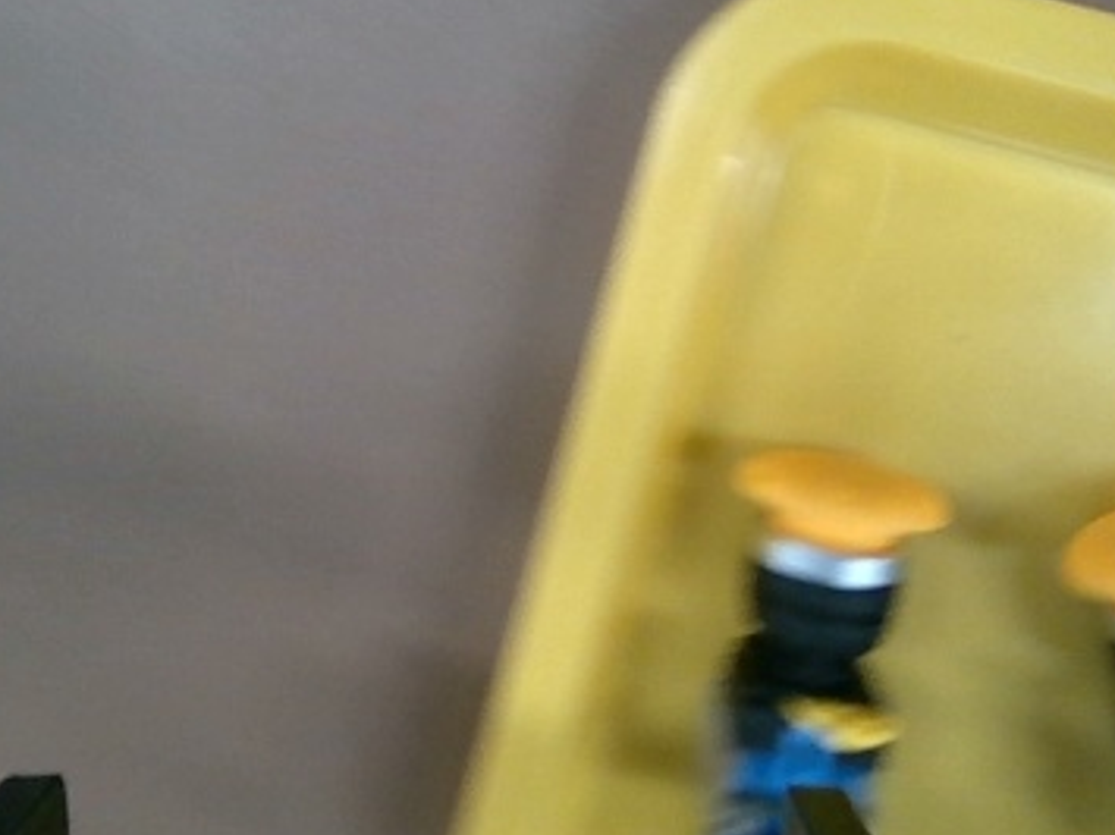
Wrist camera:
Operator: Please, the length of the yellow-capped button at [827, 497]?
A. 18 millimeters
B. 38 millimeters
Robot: B
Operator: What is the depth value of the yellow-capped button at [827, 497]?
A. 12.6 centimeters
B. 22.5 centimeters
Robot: B
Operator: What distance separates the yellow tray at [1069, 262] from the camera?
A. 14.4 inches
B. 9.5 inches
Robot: B
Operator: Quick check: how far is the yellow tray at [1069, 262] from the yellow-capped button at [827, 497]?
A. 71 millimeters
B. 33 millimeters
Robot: A
